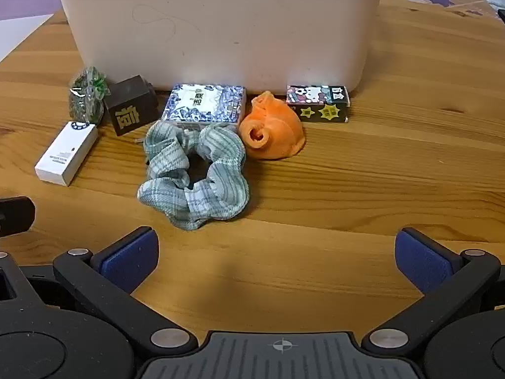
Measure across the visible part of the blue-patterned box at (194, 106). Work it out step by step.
Physical span: about 6.5 cm
Edge pixels: (165, 105), (244, 108)
Span in pixels = sqrt((244 - 165)^2 + (108 - 105)^2) = 79 px
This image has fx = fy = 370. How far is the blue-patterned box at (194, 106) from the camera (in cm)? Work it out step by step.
Depth = focal length * physical span / span in pixels = 370 * 6.5 / 79 = 30.4 cm
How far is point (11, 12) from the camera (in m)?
0.682
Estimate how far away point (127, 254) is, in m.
0.103
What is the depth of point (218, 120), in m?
0.281
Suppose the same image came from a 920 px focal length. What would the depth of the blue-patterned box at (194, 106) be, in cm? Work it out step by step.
Depth = focal length * physical span / span in pixels = 920 * 6.5 / 79 = 75.7 cm
